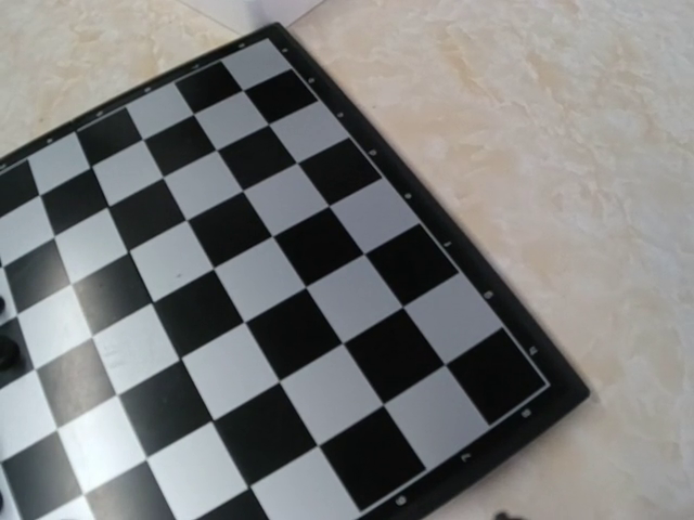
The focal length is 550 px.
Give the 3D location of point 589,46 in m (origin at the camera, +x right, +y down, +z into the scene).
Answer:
(0.168, -0.146, 0.343)

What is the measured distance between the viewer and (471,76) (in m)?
0.330

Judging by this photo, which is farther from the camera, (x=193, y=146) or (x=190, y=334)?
(x=193, y=146)

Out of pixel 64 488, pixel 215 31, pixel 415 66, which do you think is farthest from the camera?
pixel 215 31

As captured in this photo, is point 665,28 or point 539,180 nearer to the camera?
point 539,180

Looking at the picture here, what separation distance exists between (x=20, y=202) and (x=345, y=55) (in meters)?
0.213

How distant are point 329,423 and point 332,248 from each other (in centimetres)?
8.1

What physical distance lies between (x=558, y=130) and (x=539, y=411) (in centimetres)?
17.2

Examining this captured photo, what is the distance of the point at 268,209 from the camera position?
0.880 ft

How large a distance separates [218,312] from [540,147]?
19.9 cm

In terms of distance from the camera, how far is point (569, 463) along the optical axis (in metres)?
0.225

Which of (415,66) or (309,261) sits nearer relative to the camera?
(309,261)

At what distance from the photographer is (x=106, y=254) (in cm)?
25.9

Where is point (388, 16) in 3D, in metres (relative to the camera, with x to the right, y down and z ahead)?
(0.032, -0.166, 0.357)

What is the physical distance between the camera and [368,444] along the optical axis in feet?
0.710

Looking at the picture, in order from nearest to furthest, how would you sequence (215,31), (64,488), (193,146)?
(64,488)
(193,146)
(215,31)

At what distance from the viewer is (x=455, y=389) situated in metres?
0.226

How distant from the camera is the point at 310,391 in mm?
227

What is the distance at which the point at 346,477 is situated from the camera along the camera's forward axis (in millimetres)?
211

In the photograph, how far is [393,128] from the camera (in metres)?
0.311

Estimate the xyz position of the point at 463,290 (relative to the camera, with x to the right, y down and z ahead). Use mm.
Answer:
(55, 14, 246)

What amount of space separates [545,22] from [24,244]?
35.7cm

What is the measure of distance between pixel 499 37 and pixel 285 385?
0.873 ft
